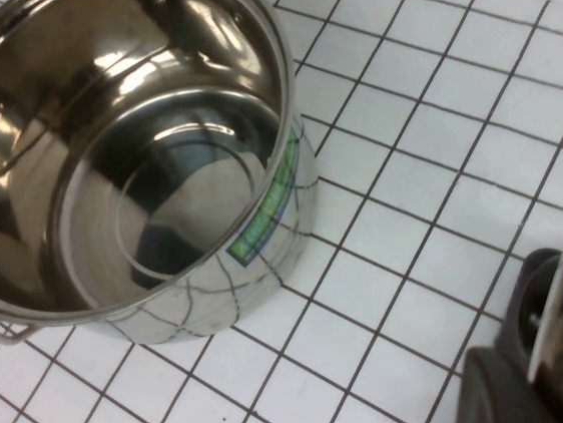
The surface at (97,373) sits 416 millimetres from the camera.
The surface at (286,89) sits 311 millimetres from the camera.
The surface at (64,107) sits 420 millimetres from the camera.
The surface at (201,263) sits 282 millimetres from the camera.
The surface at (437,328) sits 369 millimetres from the camera.
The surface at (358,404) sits 364 millimetres from the camera.
